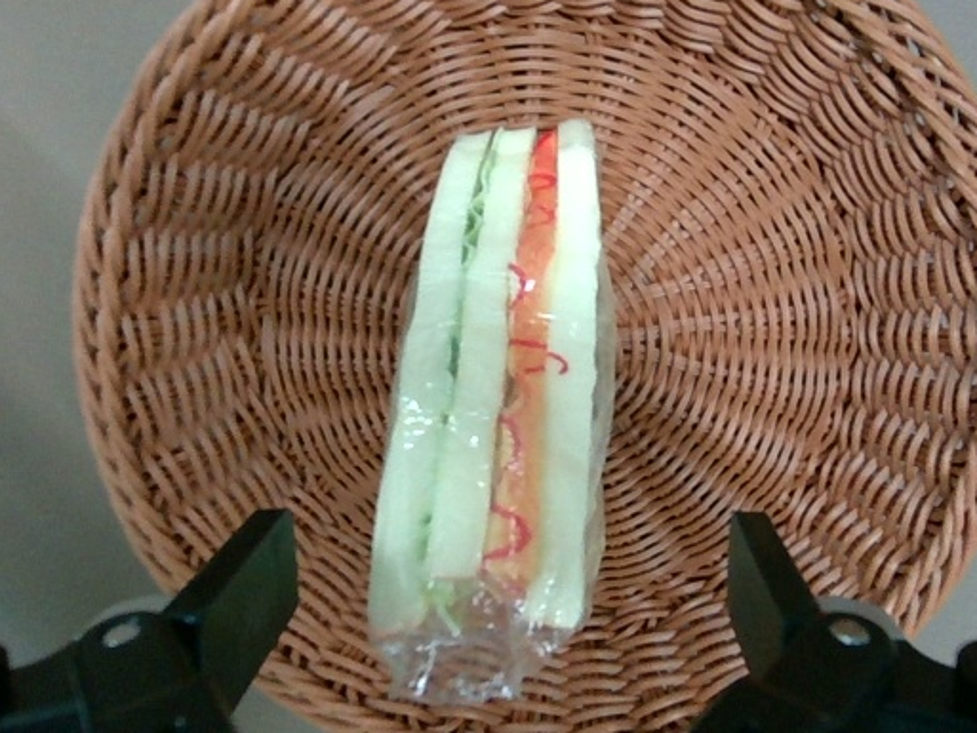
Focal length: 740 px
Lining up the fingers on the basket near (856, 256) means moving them 11.2 centimeters to the right and 4.6 centimeters up.
